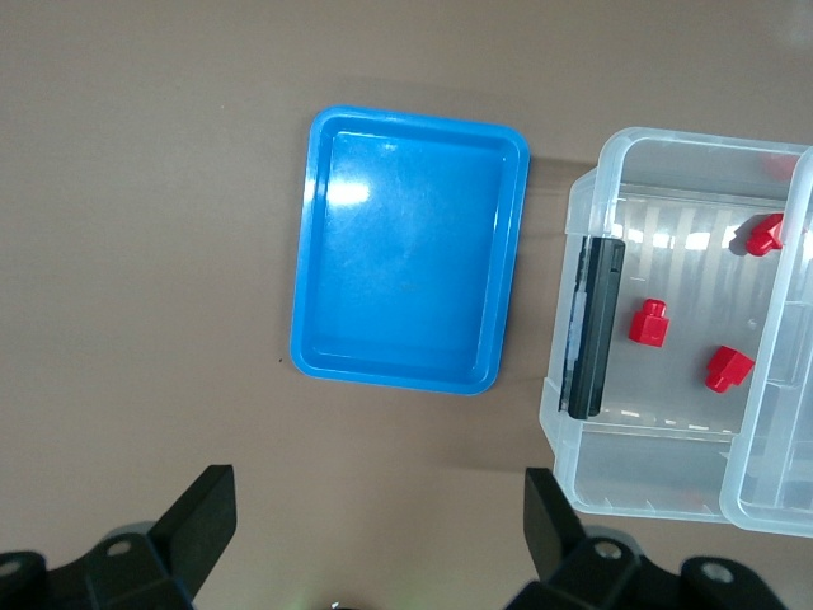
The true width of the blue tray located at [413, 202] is 26.4 cm.
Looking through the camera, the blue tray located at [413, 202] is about 61.9 cm away.
